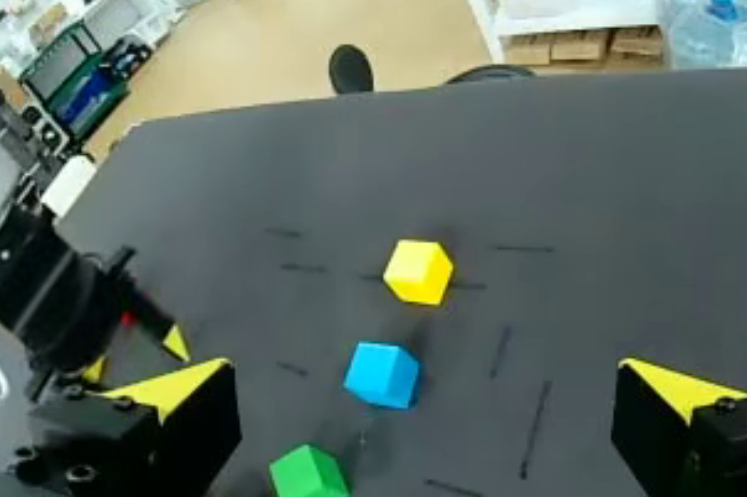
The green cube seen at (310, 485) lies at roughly 24.8 cm from the camera.
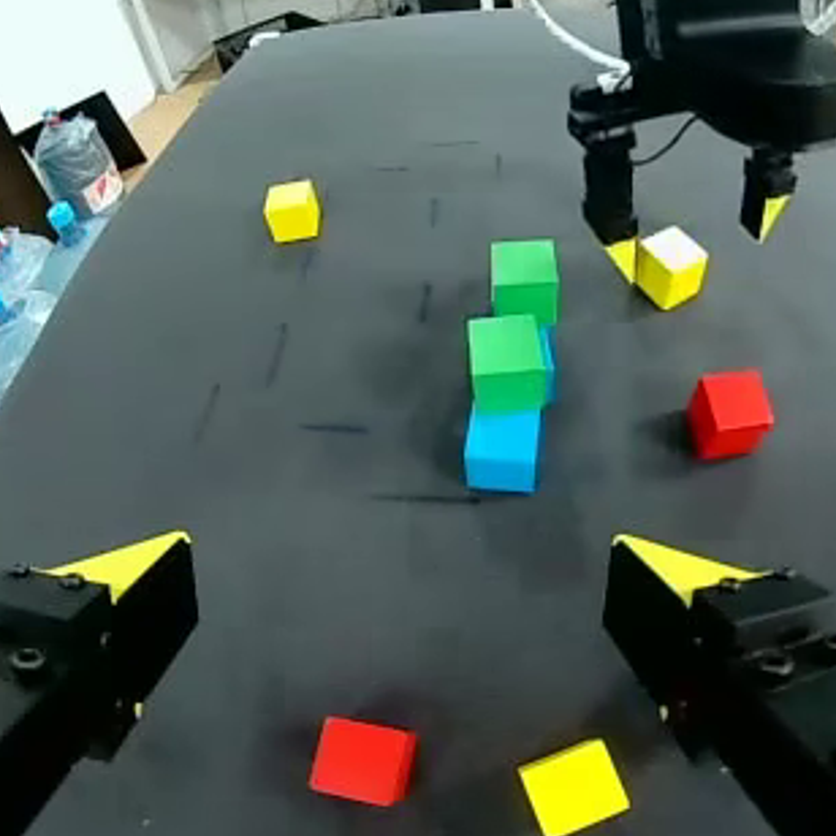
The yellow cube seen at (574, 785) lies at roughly 14.1 cm from the camera.
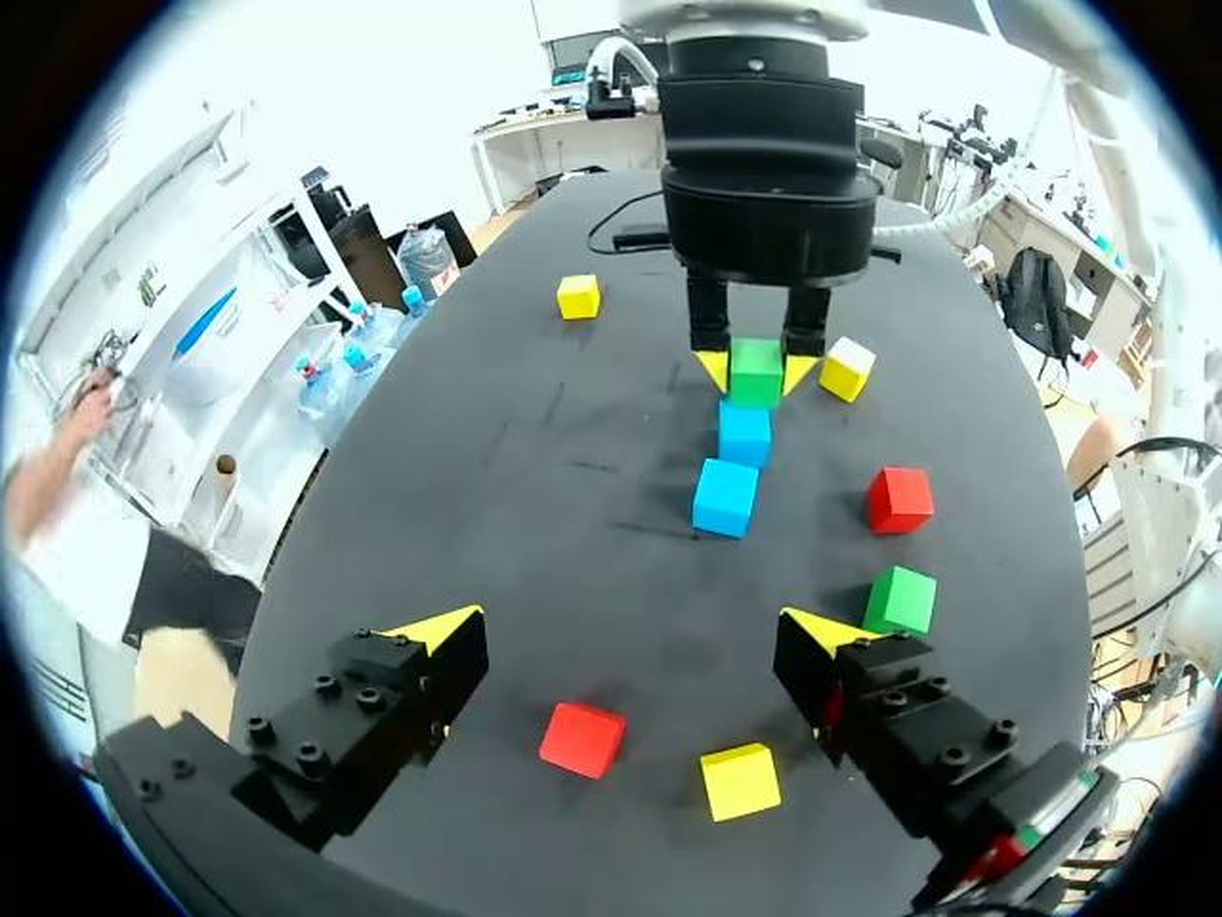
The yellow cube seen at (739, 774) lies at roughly 13.0 cm from the camera.
